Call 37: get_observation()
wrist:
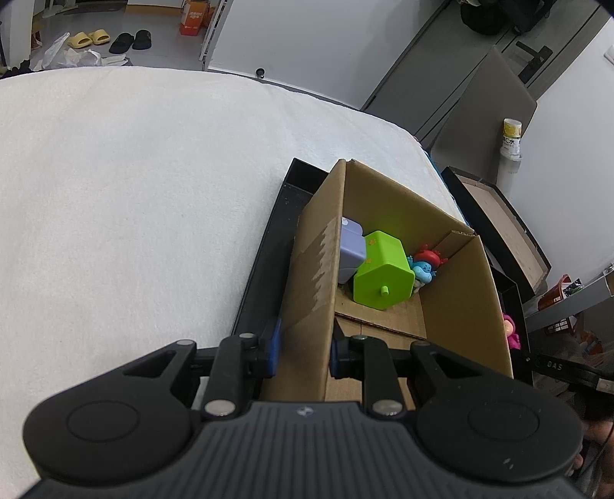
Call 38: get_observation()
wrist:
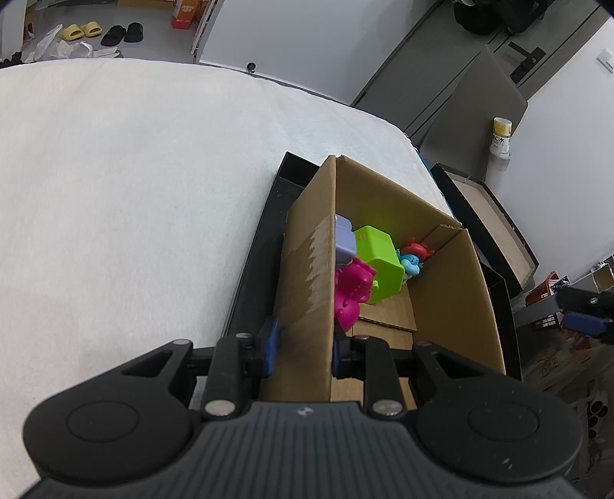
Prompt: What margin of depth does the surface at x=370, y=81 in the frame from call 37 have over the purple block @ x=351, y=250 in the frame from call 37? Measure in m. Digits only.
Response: 1.104

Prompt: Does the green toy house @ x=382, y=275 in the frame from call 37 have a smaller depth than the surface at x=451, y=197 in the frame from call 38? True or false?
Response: true

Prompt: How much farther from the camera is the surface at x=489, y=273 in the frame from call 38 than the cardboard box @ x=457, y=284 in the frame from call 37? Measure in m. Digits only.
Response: 0.154

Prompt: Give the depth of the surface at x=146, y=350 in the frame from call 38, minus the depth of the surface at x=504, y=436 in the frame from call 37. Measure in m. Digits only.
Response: 0.114

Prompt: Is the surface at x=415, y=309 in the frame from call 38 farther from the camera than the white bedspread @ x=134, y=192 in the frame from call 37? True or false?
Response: true

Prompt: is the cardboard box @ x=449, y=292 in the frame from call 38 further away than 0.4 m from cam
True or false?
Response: false

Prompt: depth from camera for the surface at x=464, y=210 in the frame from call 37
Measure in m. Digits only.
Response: 0.535

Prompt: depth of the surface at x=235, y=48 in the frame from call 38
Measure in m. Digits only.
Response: 1.035

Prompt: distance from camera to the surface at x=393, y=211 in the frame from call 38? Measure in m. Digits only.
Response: 0.238

